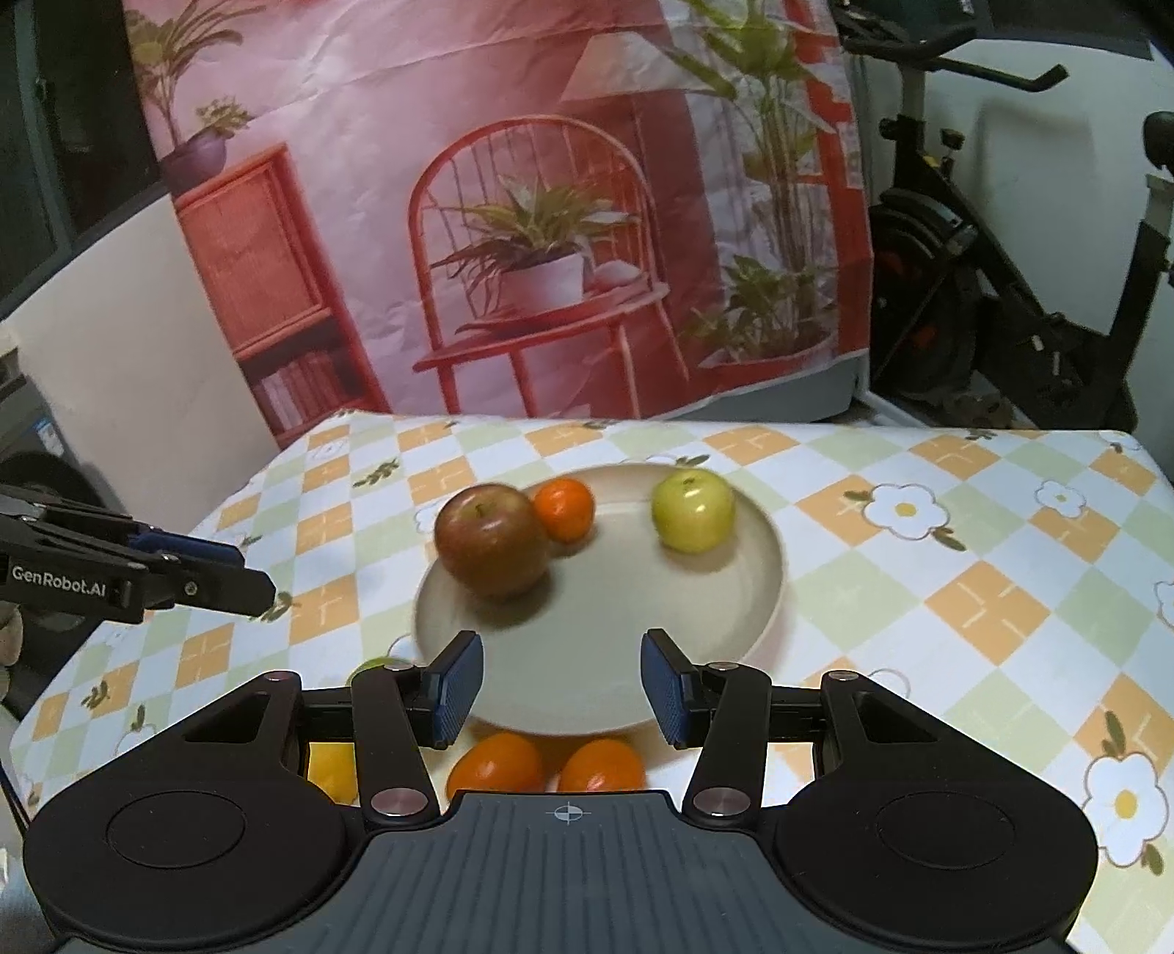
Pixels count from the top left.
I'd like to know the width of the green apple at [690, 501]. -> 5 cm
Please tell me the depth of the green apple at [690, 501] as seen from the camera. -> 29 cm
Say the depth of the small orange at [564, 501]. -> 32 cm
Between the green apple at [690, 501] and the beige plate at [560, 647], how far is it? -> 10 cm
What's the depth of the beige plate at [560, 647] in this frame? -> 27 cm
